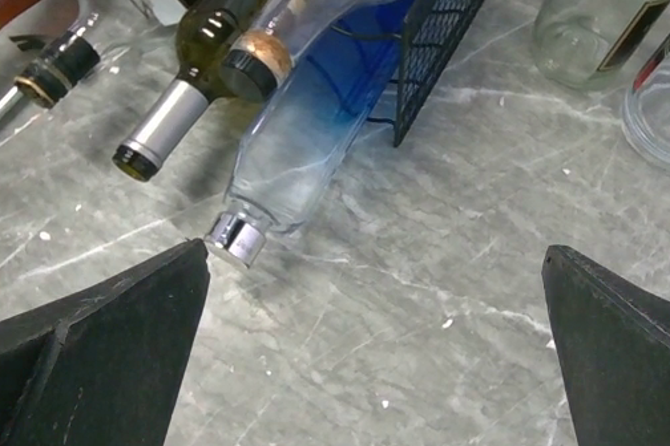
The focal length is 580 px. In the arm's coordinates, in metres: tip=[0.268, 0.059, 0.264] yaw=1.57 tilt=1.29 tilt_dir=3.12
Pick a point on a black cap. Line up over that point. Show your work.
Black cap: pixel (249, 78)
Spot straight below the gripper: (364, 368)
Gap right in the image ~ -0.059 m
Gap up in the image ~ 0.112 m
Image right, in the arm's axes = (cos(yaw), sin(yaw)) = (cos(1.57), sin(1.57)) = (0.001, 1.000)
Image up, in the arm's axes = (-sin(yaw), cos(yaw)) = (-1.000, 0.001)
Move = gap right * image right + gap up * image up = -0.059 * (0.001, 1.000) + 0.112 * (-1.000, 0.001) = (-0.112, -0.059) m
Goal = tip + move = (0.268, 0.059) + (-0.112, -0.059) = (0.156, 0.000) m
Distance to move = sqrt((-0.112)**2 + (-0.059)**2) = 0.127 m
Lined up to begin with (within 0.02 m)? 0.127 >= 0.02, so no
